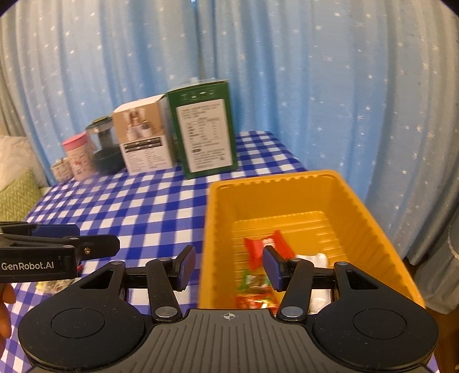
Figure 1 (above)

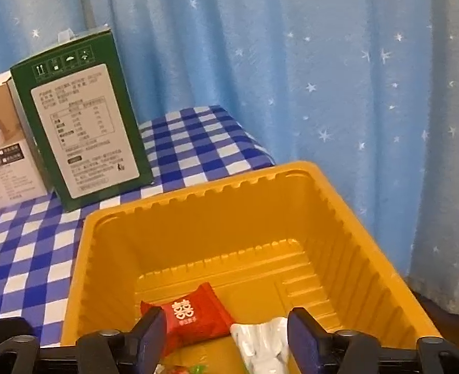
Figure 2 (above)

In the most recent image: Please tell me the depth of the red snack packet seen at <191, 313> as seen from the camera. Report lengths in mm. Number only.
268
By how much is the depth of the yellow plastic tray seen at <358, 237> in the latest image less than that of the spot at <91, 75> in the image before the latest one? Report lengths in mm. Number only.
407
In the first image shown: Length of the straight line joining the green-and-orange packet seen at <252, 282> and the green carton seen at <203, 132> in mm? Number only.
309
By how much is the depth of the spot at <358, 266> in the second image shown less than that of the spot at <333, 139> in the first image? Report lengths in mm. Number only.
461
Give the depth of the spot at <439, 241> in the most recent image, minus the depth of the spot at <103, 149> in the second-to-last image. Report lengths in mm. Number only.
401
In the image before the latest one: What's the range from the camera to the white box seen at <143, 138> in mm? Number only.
493
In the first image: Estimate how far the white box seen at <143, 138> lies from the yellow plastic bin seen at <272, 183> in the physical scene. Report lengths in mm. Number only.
349
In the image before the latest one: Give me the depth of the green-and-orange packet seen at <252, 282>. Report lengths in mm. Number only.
235
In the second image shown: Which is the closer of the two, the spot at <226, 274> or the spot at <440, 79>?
spot at <226, 274>
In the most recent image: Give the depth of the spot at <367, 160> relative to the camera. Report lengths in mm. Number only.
828
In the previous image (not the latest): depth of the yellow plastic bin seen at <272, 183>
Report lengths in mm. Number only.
328
